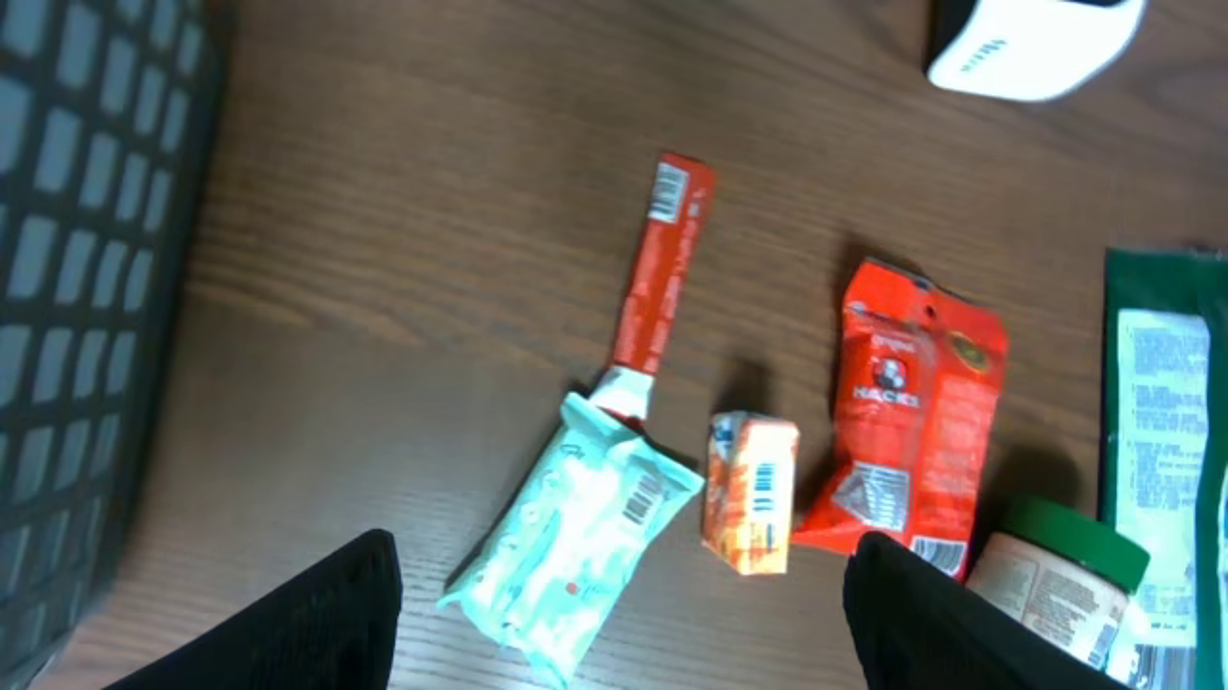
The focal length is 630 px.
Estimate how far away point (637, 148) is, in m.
0.35
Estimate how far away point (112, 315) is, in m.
0.25
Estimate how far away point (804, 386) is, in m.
0.36
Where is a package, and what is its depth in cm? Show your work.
Position in the image: (923, 344)
Edges: (837, 403), (987, 434)
Apparent size = √((987 - 837)² + (434 - 403)²) = 153 px
Physical size ≈ 8.6 cm
Distance = focal length · physical size / apparent size = 630 · 8.6 / 153 = 35.4 cm
